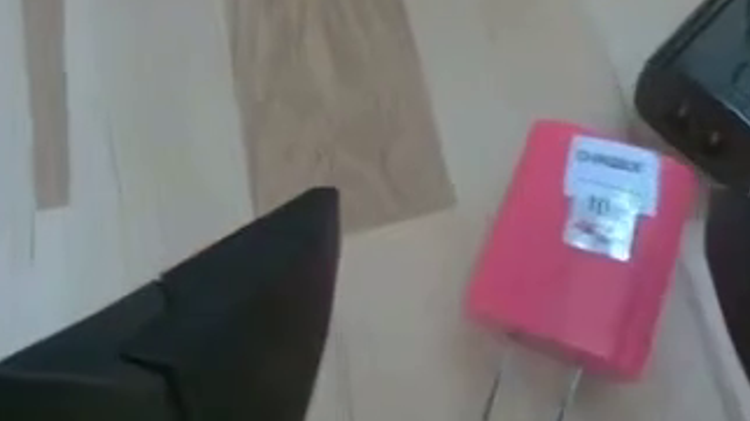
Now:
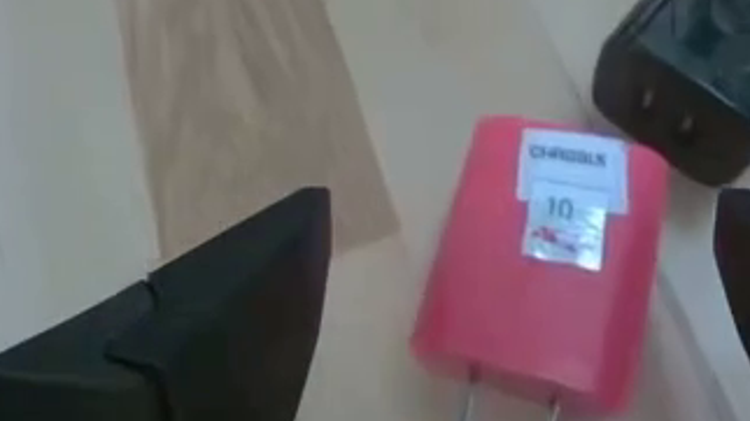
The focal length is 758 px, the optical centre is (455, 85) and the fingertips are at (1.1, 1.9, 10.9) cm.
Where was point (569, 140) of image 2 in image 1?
[611, 148]
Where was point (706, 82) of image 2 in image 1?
[732, 104]
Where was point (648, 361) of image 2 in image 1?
[662, 340]
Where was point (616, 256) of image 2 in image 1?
[642, 250]
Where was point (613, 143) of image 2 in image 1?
[648, 153]
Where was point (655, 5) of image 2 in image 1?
[694, 30]
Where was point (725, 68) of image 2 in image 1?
out of view
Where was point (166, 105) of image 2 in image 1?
[261, 81]
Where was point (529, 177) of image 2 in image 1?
[574, 177]
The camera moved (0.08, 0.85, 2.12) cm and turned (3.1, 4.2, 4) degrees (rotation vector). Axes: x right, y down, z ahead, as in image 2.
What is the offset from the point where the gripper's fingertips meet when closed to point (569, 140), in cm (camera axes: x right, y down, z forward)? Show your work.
In image 1: (611, 148)
Lens distortion: small
Corrected for the turn = (611, 148) rotated by (-3.1, -4.2, -4) degrees = (560, 179)
Shift in y = 179 - 140 = 39 px
Pixels from centre = 179 - 85 = 94 px
Depth = (focal length × move down - pixels from centre × move ahead) / shift = (758 × 0.85 - 94 × 2.12) / 39 = (644.3 - 199.28) / 39 = 445.02 / 39 = 11.4 cm
Right of the camera = (x - centre x) × depth / focal length = (569 - 455) × 11.4 / 758 = 1.7 cm
Down from the camera = (y - centre y) × depth / focal length = (140 - 85) × 11.4 / 758 = 0.8 cm
Offset = (right, down, depth) - fingertips = (1.7, 0.8, 11.4) - (1.1, 1.9, 10.9) = (0.6, -1.1, 0.5) cm
Between the fingers? maybe
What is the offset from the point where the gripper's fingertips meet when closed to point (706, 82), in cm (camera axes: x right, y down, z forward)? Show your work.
In image 1: (732, 104)
Lens distortion: small
Corrected for the turn = (732, 104) rotated by (-3.1, -4.2, -4) degrees = (673, 127)
Shift in y = 127 - 82 = 45 px
Pixels from centre = 127 - 85 = 42 px
Depth = (focal length × move down - pixels from centre × move ahead) / shift = (758 × 0.85 - 42 × 2.12) / 45 = (644.3 - 89.04) / 45 = 555.26 / 45 = 12.3 cm
Right of the camera = (x - centre x) × depth / focal length = (706 - 455) × 12.3 / 758 = 4.1 cm
Down from the camera = (y - centre y) × depth / focal length = (82 - 85) × 12.3 / 758 = 0.0 cm
Offset = (right, down, depth) - fingertips = (4.1, 0.0, 12.3) - (1.1, 1.9, 10.9) = (3.0, -1.9, 1.4) cm
Between the fingers? no
